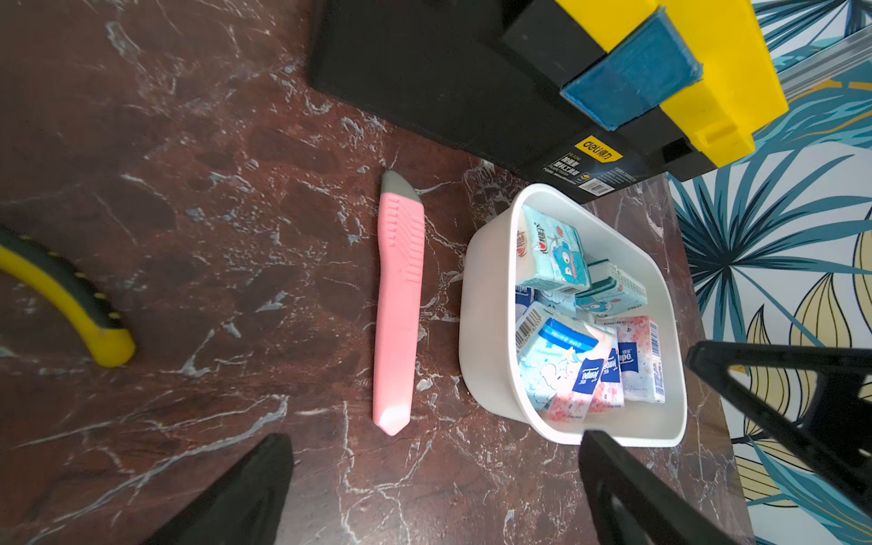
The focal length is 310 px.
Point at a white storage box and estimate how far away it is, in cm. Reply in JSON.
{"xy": [643, 424], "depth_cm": 27.5}
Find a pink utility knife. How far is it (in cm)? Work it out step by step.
Pixel: (401, 209)
Edge pixels: (378, 303), (419, 304)
Span in the image = √((419 − 378)² + (304 − 303)²) = 41 px
True span ≈ 2.7 cm
Depth = focal length × true span / span in the image = 310 × 2.7 / 41 = 20.4 cm
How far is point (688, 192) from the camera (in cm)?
65.7
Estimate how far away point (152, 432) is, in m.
0.128
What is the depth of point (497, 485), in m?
0.223
